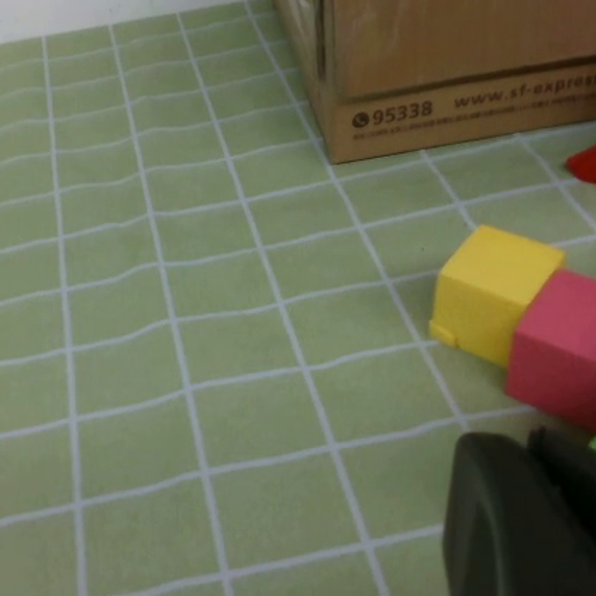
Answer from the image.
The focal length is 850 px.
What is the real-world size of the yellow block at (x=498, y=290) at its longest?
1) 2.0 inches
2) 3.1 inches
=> 1) 2.0 inches
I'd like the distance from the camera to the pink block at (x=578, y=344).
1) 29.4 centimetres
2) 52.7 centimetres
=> 1) 29.4 centimetres
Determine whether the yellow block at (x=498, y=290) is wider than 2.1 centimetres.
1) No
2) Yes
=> 2) Yes
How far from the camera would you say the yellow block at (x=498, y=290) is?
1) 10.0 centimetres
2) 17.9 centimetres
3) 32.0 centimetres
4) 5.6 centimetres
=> 3) 32.0 centimetres
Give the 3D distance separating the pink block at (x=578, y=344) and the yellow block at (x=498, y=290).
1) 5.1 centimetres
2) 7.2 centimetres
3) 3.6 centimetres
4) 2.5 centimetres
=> 3) 3.6 centimetres
